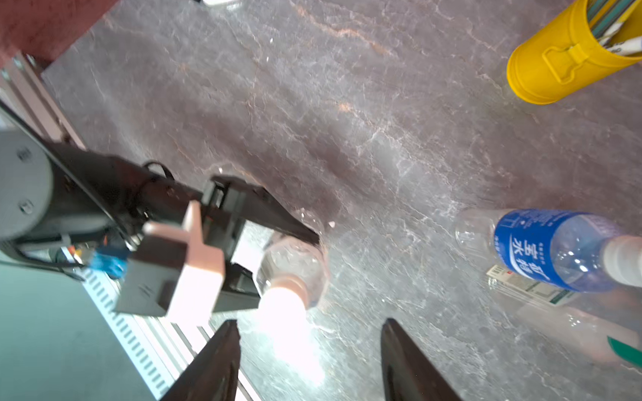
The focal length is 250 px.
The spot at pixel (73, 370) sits 0.379m from the camera.
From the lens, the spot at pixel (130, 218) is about 0.195m away.
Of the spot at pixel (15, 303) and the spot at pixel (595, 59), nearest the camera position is the spot at pixel (595, 59).
